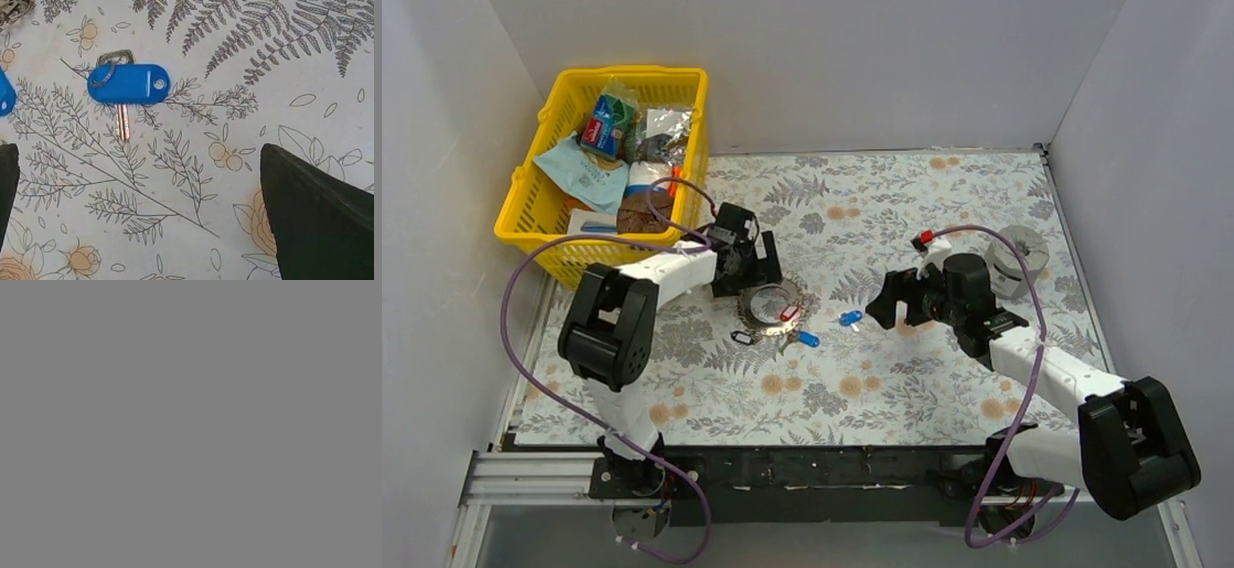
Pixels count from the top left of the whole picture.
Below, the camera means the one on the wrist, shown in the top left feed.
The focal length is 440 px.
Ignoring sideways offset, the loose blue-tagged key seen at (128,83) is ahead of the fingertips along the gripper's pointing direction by 3 in.
